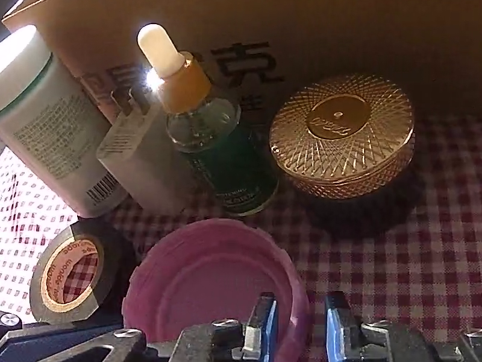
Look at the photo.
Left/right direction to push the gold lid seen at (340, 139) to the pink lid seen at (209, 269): left.
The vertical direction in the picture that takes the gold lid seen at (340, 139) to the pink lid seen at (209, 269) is down.
